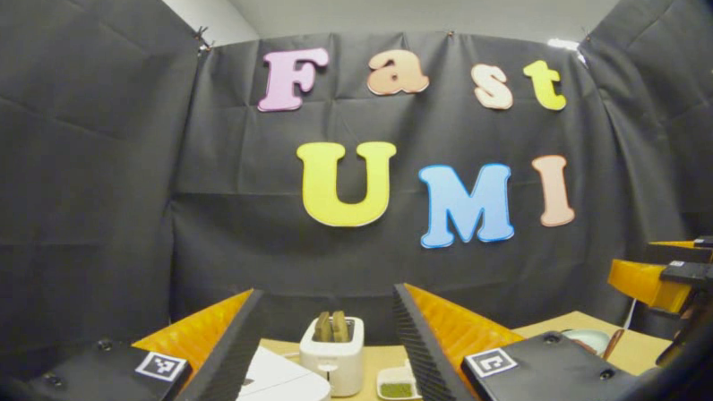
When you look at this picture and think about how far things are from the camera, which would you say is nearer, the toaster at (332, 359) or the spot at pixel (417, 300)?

the spot at pixel (417, 300)

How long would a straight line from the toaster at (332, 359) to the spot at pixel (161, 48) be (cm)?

140.3 cm

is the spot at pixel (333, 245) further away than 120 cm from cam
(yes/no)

no

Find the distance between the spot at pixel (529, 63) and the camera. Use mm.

1083 mm

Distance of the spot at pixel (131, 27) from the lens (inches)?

25.4 in

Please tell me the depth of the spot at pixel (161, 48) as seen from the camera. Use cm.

85.3 cm

